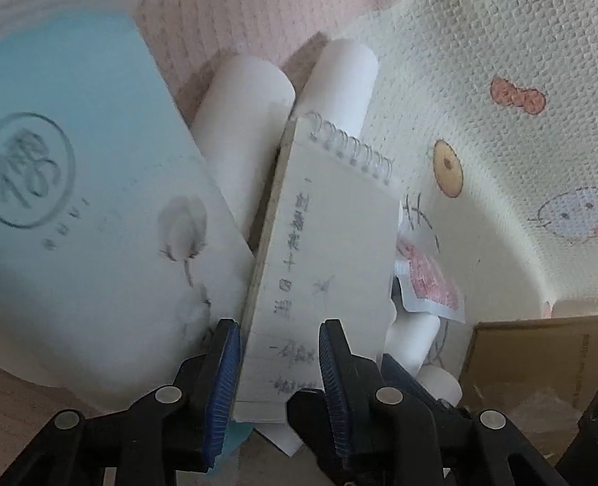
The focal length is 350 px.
Input: More than 50 cm between the camera and point x=444, y=336? Yes or no?
Output: No
Input: Give me the difference in range between point x=473, y=9 and point x=130, y=115, the first being farther. Roughly is fine.
Output: ~15 cm
Input: For this photo, is point x=199, y=339 or point x=93, y=359 closer to the camera?
Output: Point x=93, y=359
Input: Is point x=463, y=284 out past 10 cm from the camera? Yes or no?
Output: Yes
Input: Any idea how far point x=473, y=9 is from point x=463, y=284? Roughly is fine.
Output: ~25 cm
Input: How far away from the viewer does point x=527, y=84 sit? Roughly is fine.
Output: ~25 cm
Input: Estimate how far point x=93, y=359 lies from point x=130, y=115 in the physical scene. Roughly is fine.
Output: ~6 cm
